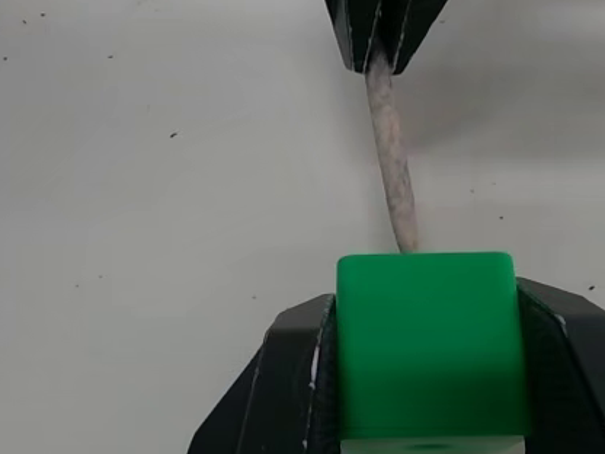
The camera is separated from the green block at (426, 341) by 79 millimeters.
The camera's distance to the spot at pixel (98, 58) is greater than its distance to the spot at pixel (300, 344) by 73 millimeters.
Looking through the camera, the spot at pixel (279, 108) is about 134 millimeters away.
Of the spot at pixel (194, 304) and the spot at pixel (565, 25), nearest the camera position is the spot at pixel (194, 304).
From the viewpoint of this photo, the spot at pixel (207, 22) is 149 millimeters away.
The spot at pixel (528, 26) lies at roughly 134 millimeters from the camera.
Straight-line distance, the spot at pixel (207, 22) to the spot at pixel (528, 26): 79 millimeters.
